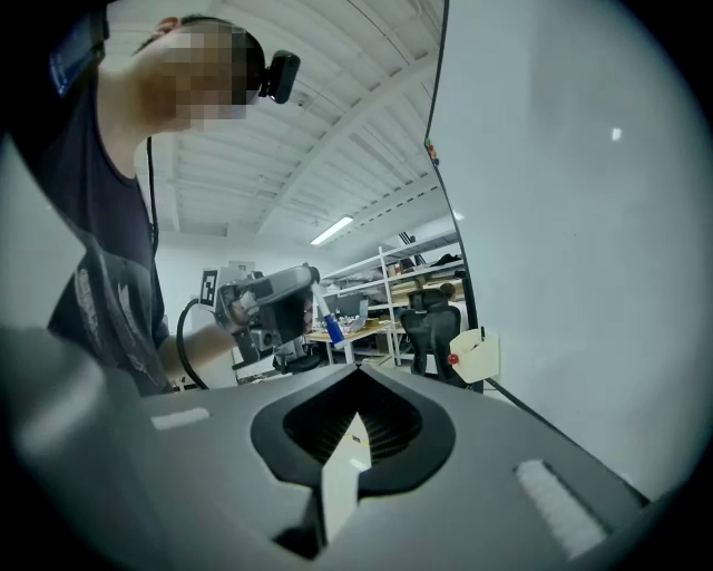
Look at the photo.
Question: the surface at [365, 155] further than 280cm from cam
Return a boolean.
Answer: false

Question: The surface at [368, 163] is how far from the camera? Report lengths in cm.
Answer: 193.6cm

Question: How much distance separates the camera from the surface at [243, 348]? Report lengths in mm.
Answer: 190mm

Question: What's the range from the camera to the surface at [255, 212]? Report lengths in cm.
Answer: 252.9cm

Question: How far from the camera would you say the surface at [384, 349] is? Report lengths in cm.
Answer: 272.3cm

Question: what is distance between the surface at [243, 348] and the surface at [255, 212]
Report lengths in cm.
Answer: 313.5cm

